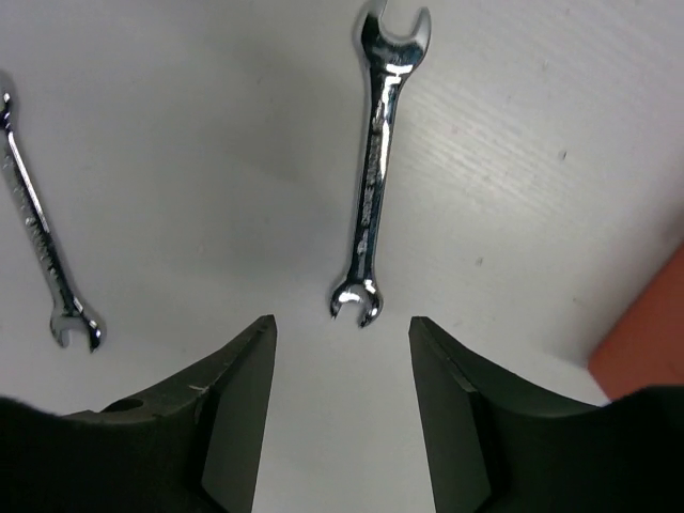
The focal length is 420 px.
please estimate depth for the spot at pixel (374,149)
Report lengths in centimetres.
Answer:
The depth is 19.7 centimetres.
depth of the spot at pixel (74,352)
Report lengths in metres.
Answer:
That's 0.244 metres.
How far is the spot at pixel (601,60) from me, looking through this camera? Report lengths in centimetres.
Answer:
The camera is 18.3 centimetres from the spot at pixel (601,60).
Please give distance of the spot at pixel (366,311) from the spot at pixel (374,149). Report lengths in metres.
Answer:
Roughly 0.087 metres.
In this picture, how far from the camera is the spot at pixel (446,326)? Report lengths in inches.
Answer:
It's about 9.2 inches away.
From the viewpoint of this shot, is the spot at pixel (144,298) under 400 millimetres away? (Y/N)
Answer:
Y
